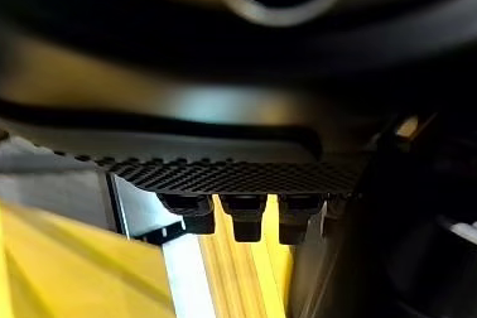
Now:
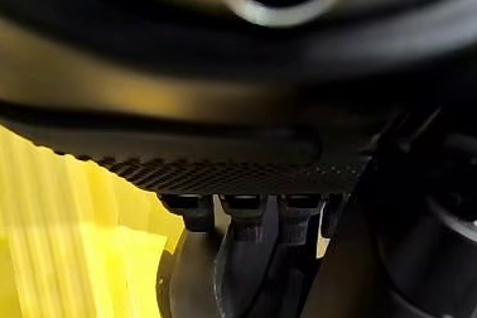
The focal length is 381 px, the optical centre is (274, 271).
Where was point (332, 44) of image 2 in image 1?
on the gripper
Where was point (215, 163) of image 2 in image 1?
on the gripper
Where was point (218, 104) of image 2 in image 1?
on the gripper
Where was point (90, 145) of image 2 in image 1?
on the gripper
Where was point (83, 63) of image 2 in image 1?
on the gripper
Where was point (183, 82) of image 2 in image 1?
on the gripper
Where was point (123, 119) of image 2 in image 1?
on the gripper
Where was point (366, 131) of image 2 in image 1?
on the gripper
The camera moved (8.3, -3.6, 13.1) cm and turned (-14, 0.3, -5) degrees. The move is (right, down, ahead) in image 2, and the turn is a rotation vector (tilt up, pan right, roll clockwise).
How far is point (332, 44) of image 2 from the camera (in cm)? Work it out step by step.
In image 1: it moves with the camera, so can't triangulate
Depth ~ 4.5 cm
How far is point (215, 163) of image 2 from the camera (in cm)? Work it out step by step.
In image 1: it moves with the camera, so can't triangulate
Depth ~ 7.3 cm
